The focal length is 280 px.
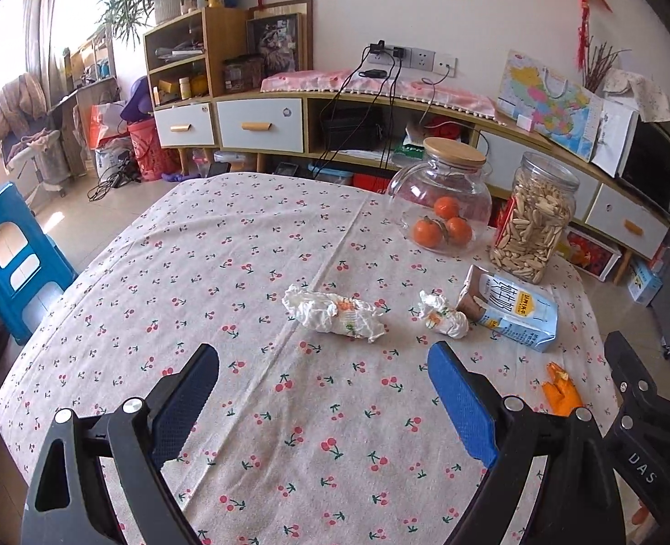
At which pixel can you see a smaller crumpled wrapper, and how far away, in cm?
(442, 314), 24.5 cm

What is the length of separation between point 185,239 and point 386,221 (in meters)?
0.284

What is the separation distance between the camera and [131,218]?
100.7cm

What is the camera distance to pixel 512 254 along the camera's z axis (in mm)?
310

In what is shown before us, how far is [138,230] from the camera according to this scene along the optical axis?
0.379 meters

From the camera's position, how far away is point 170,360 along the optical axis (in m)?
0.219

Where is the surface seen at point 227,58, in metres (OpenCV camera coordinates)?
(-0.410, -0.841, 0.802)

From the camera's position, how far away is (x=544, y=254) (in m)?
0.286

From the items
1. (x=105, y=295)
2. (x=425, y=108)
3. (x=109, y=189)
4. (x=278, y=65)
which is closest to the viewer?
(x=105, y=295)

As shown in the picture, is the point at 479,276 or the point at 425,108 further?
the point at 425,108

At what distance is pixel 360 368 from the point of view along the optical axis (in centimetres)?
23.2

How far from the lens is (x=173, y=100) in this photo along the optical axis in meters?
0.927

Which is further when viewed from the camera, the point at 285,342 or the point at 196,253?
the point at 196,253

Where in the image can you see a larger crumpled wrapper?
(334, 314)

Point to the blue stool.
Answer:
(10, 262)

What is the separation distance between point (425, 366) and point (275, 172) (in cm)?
91.4

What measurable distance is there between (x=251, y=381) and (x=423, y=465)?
0.155 metres

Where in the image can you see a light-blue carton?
[511, 310]

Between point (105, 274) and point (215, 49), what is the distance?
0.940 meters

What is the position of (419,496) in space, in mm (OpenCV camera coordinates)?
(63, 163, 150)

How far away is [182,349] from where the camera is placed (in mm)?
230

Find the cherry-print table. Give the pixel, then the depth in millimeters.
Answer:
(238, 243), 343 millimeters
